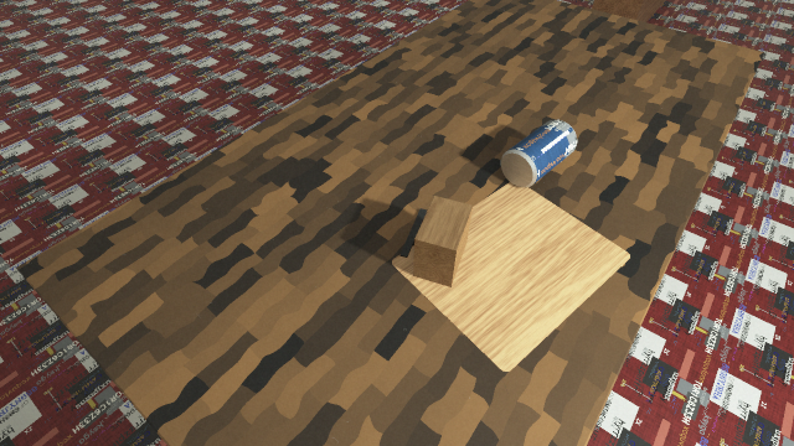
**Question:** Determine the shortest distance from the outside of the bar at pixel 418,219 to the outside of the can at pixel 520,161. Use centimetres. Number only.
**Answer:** 14.4

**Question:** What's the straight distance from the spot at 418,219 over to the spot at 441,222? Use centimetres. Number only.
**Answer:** 10.5

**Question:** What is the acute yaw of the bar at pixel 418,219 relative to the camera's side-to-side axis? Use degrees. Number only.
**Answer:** 71

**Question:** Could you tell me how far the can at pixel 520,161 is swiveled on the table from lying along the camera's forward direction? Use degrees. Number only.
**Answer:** 47

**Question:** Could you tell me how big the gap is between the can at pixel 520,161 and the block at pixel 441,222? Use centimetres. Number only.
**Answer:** 14.5

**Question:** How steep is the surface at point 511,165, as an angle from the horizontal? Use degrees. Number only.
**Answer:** 90

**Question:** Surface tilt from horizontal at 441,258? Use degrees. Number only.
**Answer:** 90

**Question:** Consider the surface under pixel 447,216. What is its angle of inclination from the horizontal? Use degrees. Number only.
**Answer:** 0

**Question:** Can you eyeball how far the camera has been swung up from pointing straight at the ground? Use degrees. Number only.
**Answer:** 43

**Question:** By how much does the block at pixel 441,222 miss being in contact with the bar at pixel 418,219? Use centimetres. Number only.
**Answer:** 1.8

